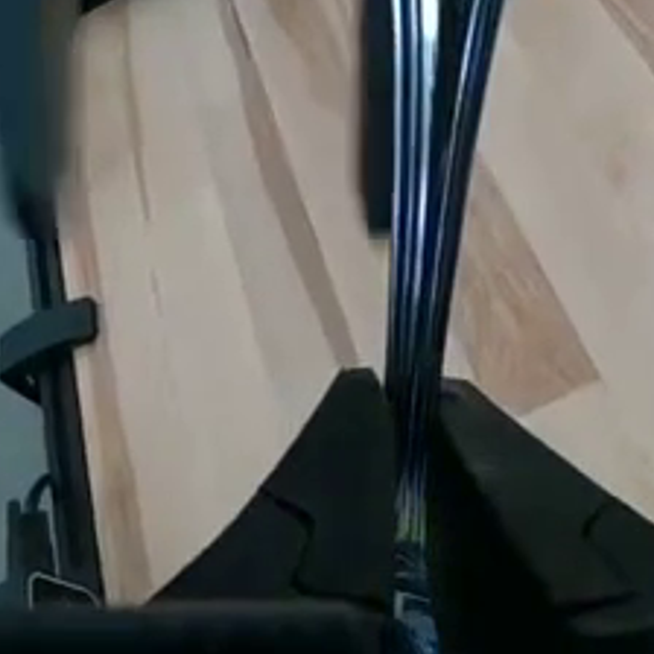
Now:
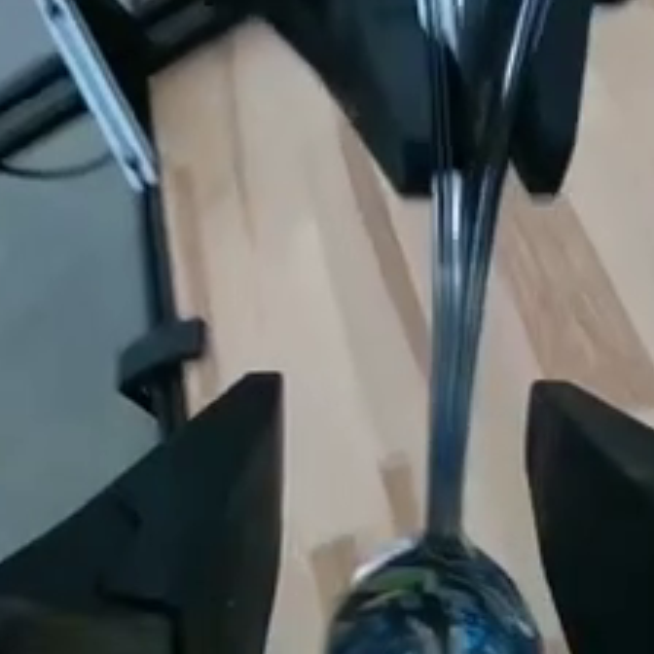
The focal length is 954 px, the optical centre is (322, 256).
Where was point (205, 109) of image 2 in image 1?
[98, 78]
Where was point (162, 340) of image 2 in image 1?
[49, 323]
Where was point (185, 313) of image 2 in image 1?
[73, 294]
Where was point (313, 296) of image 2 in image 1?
[216, 273]
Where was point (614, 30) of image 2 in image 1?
[533, 1]
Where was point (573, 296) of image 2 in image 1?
[496, 269]
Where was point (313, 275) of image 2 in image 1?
[216, 251]
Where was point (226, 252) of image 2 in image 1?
[120, 227]
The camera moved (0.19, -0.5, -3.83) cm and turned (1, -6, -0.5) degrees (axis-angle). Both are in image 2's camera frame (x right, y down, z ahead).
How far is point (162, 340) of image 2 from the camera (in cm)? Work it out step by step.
Same point in image 1: (49, 323)
Lens distortion: small
Without the rotation = (49, 323) rotated by (-1, 6, 0.5) degrees = (153, 336)
Parallax in x = 153 - 162 = -9 px, too small to triangulate
Depth by eye ~ 55.2 cm
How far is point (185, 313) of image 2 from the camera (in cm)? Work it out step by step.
Same point in image 1: (73, 294)
Lens distortion: small
Without the rotation = (73, 294) rotated by (-1, 6, 0.5) degrees = (177, 308)
Parallax in x = 177 - 185 = -8 px, too small to triangulate
Depth by eye ~ 56.7 cm
